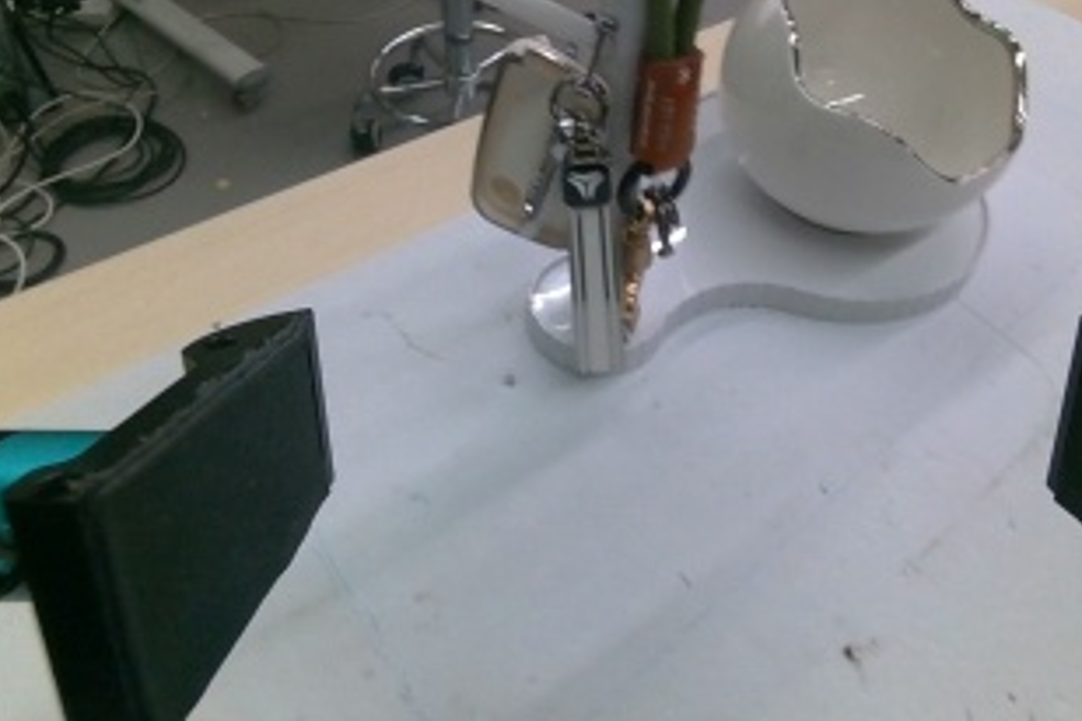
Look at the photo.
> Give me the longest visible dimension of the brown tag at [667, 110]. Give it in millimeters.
33 mm.
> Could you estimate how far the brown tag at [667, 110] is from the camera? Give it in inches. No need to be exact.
9 in.
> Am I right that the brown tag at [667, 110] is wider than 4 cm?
Nope.
